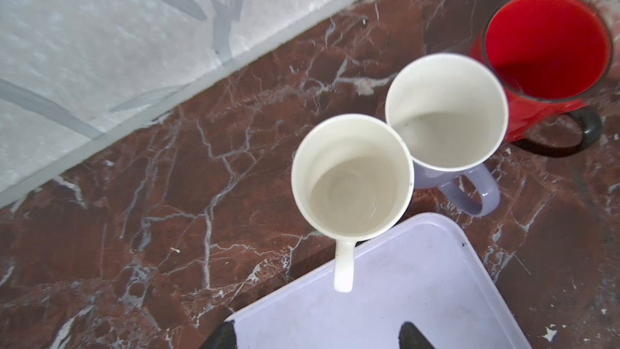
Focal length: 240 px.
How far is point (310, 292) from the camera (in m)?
0.249
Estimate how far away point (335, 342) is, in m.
0.239
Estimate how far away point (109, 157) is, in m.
0.308
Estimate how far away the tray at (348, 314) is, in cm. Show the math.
Real size ≈ 26.2 cm
Opposite edges: (233, 314), (511, 314)
Size in pixels = 511 - 233 = 278 px
Depth = focal length · real size / size in pixels = 240 · 26.2 / 278 = 22.6 cm
